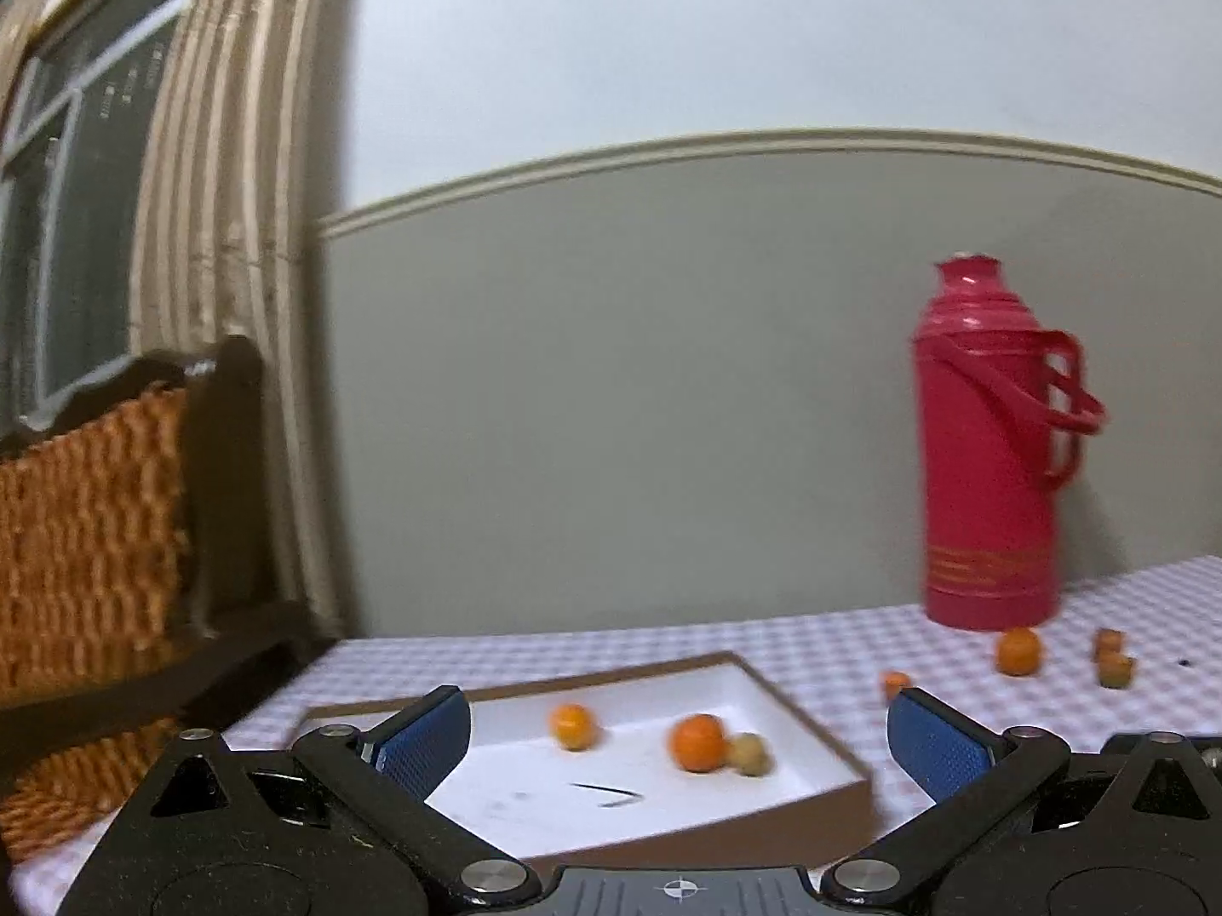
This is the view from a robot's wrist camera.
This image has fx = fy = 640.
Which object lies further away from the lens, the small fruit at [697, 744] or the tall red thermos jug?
tall red thermos jug

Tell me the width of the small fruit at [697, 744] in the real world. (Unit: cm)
4

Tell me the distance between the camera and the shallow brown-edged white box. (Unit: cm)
36

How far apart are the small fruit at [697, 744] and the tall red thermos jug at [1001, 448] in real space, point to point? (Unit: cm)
39

